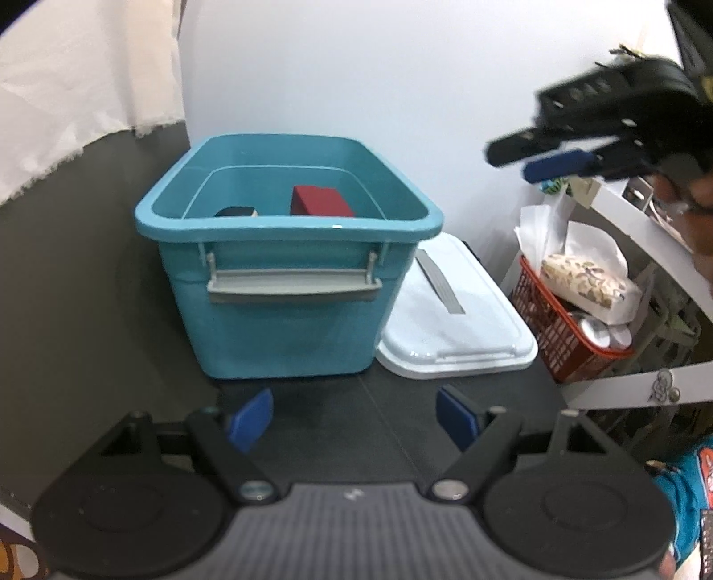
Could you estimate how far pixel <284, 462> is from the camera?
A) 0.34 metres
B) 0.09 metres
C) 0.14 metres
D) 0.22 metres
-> D) 0.22 metres
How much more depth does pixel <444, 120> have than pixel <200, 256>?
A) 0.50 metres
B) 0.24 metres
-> B) 0.24 metres
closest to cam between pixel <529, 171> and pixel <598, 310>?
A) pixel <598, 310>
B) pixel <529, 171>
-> B) pixel <529, 171>
